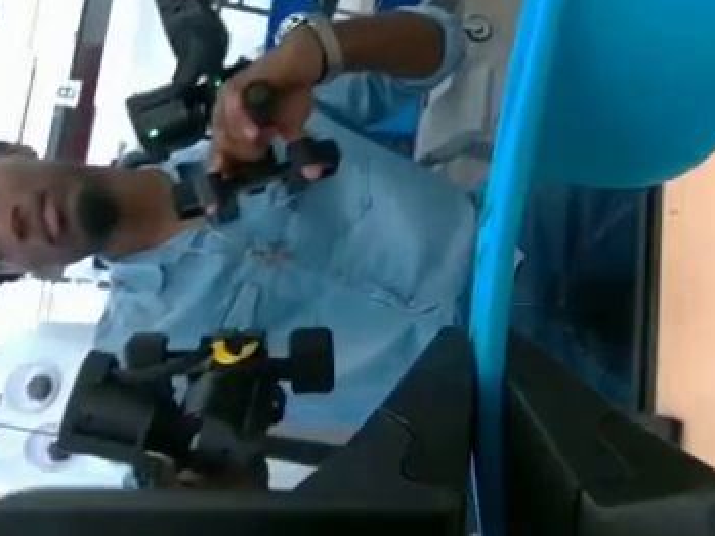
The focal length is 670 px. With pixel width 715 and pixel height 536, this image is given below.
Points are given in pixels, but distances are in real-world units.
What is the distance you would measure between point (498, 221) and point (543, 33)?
25mm

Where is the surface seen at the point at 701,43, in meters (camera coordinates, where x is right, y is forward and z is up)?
(0.046, 0.084, 0.030)

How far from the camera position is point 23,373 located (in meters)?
2.38

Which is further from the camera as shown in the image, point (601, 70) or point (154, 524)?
point (601, 70)

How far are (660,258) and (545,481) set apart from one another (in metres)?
0.26

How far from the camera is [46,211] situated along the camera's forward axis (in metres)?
0.56

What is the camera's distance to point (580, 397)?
7.6cm

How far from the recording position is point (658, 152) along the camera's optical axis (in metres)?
0.10

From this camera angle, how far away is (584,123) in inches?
3.63

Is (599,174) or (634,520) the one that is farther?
(599,174)

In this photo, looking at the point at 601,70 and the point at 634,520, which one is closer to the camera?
the point at 634,520

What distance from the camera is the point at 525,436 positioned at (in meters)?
0.07

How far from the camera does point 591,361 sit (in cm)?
34.2

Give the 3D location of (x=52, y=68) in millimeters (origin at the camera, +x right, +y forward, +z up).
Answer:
(-1180, 2615, 777)

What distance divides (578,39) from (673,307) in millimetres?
228

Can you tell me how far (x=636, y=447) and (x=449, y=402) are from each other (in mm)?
21

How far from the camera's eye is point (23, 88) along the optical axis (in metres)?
2.60

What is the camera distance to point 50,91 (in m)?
2.61

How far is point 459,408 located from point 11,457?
2.62 metres

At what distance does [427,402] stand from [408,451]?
1.2cm

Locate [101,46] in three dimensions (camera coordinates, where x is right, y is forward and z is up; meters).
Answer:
(-1.006, 2.644, 0.879)
